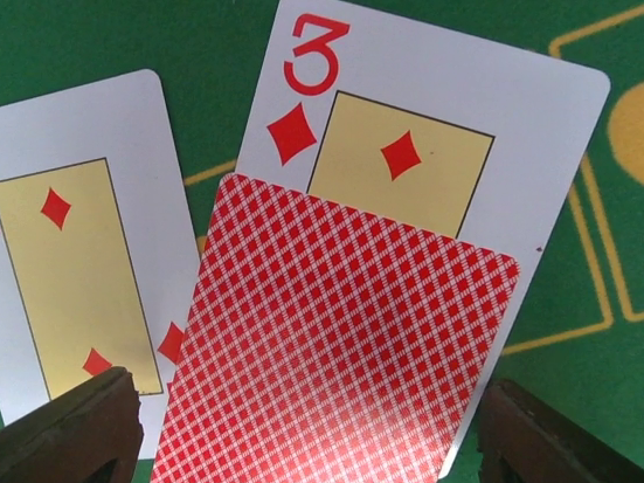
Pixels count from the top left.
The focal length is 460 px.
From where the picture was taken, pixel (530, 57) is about 8.4 cm away.
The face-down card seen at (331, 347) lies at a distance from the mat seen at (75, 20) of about 8.8 cm.
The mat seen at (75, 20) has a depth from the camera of 9.5 cm.
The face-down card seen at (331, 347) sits 9.8 cm from the camera.
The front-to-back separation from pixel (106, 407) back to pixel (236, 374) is 2.5 cm.
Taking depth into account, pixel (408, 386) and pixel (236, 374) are 3.8 cm apart.
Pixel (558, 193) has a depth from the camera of 8.7 cm.
